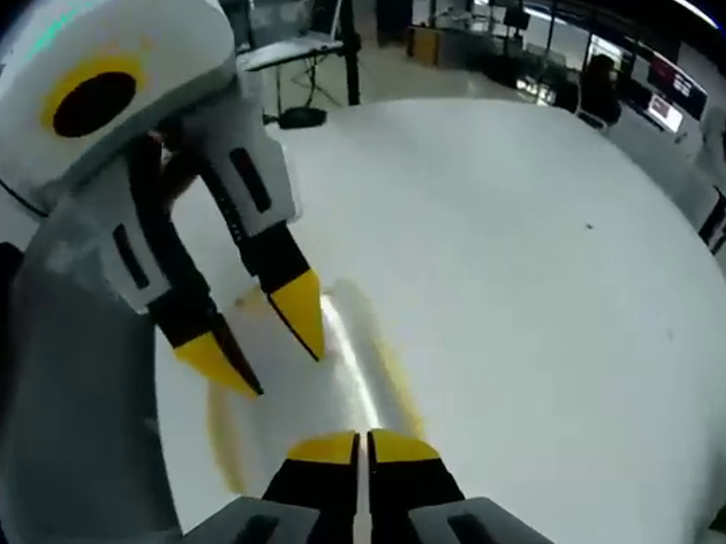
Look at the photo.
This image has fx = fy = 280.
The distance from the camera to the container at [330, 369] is 228 mm.
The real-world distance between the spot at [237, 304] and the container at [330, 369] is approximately 119 mm.
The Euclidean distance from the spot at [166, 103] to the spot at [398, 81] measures 3979 mm.
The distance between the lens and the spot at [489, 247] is 306 mm.
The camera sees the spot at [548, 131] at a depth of 560 mm.
